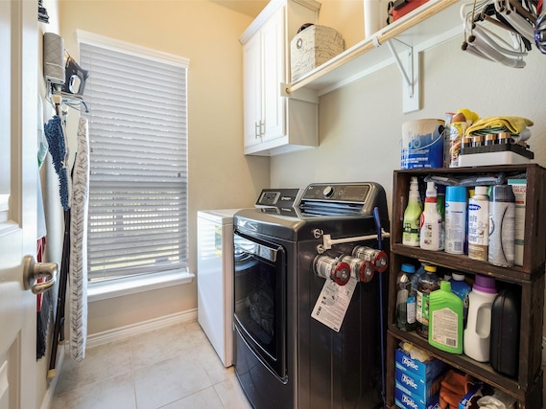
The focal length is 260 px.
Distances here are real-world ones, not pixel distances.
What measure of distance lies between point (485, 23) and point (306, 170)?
1.29 metres

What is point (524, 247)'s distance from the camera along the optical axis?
2.51ft

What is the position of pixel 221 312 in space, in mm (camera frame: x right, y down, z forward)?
(-342, 712, 1683)

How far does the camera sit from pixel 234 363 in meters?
1.68

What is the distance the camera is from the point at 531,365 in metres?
0.79

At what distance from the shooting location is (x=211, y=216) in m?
1.79

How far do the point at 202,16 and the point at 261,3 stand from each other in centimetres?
55

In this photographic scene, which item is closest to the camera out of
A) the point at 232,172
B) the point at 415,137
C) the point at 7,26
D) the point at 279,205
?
the point at 7,26

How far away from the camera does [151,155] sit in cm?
212

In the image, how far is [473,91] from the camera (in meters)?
1.18

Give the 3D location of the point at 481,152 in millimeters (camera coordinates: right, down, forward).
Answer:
(692, -173, 866)

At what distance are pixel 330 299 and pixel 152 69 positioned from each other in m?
2.21

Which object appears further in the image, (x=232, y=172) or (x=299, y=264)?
(x=232, y=172)

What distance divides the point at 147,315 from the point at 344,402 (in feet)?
5.43

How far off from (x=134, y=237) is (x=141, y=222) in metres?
0.12

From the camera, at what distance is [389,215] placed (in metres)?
1.54

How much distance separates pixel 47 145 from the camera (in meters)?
1.30

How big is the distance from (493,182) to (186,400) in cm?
179

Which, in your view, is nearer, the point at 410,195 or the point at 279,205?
the point at 410,195

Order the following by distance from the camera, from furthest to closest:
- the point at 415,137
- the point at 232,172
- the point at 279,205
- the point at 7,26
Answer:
1. the point at 232,172
2. the point at 279,205
3. the point at 415,137
4. the point at 7,26

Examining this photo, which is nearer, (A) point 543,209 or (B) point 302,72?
(A) point 543,209

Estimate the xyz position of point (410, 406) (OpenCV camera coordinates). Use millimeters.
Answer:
(575, 850, 1087)

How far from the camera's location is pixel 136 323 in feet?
6.83
